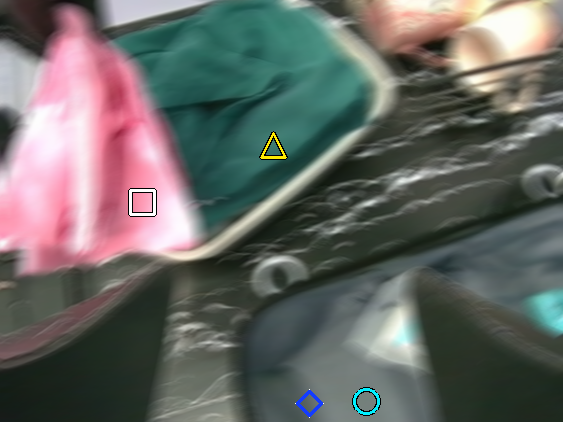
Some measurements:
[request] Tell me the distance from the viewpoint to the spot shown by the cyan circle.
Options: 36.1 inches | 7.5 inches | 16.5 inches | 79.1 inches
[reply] 16.5 inches
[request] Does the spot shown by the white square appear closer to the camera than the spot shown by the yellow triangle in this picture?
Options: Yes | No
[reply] Yes
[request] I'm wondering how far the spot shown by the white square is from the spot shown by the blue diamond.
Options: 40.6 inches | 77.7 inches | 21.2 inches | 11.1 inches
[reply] 11.1 inches
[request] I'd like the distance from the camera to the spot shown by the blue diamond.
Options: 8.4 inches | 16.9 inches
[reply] 16.9 inches
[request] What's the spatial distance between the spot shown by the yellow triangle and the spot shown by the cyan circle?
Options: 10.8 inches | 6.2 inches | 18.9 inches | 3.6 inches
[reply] 10.8 inches
